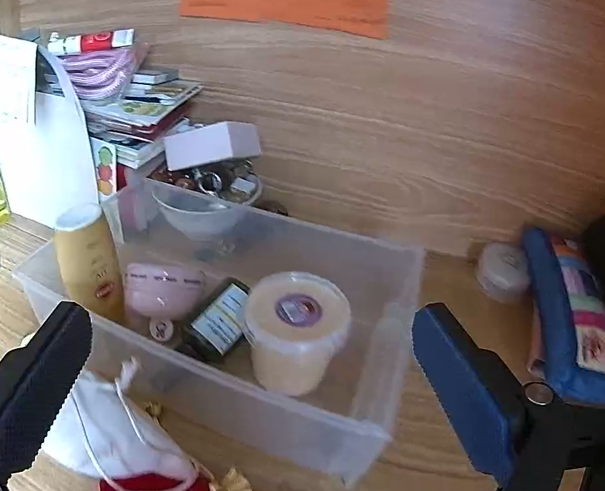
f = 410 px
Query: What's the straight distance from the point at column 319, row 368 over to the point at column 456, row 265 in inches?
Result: My estimate is 9.2 inches.
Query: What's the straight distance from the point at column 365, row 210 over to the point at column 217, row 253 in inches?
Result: My estimate is 6.2 inches.
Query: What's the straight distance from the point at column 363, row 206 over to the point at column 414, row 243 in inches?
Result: My estimate is 2.7 inches.
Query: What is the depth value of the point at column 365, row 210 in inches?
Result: About 16.6 inches from the camera.
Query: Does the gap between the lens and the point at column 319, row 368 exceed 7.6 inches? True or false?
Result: true
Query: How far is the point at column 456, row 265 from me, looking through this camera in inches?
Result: The depth is 16.3 inches.
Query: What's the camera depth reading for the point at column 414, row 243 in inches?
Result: Its depth is about 16.9 inches.
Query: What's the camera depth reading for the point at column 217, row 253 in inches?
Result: It's roughly 14.8 inches from the lens.
